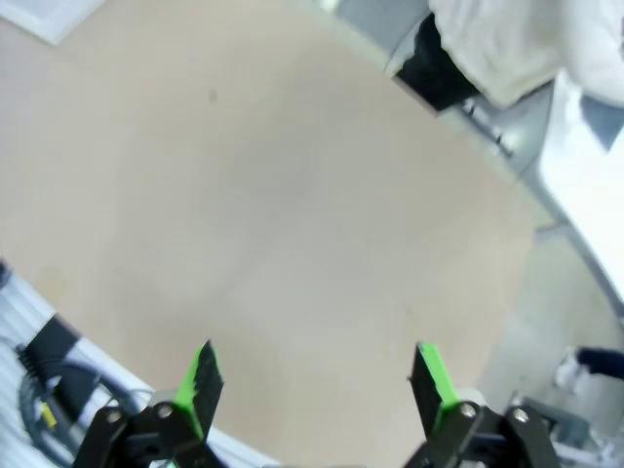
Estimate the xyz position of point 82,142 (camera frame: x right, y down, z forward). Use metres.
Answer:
(-0.302, -0.135, 0.378)

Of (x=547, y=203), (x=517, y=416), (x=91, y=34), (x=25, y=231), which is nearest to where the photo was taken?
(x=517, y=416)

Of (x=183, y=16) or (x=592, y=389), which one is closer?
(x=183, y=16)

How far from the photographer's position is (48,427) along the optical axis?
400mm

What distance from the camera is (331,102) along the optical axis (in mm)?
495

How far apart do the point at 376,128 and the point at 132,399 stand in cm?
57.4

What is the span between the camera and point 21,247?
13.26 inches

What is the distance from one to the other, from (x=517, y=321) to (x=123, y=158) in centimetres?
196.2

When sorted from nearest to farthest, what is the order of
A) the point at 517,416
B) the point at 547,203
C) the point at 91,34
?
the point at 517,416, the point at 91,34, the point at 547,203

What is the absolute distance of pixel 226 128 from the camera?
1.448 ft

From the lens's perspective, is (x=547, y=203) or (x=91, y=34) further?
(x=547, y=203)

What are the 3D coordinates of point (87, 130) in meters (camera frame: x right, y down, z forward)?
(-0.299, -0.154, 0.381)

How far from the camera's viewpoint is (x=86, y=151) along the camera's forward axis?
37.8 cm

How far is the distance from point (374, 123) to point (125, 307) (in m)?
0.433

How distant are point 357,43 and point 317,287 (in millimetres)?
1640

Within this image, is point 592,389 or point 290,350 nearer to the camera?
point 290,350

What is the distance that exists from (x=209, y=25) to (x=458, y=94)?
68.2cm

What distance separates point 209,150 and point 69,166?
0.621 ft

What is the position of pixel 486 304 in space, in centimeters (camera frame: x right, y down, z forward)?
(28.6, 9.6, 53.8)

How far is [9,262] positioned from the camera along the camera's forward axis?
0.328 m

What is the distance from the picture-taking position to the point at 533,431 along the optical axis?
0.075 metres

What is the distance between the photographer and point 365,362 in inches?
18.06

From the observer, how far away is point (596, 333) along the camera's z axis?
198.1 centimetres
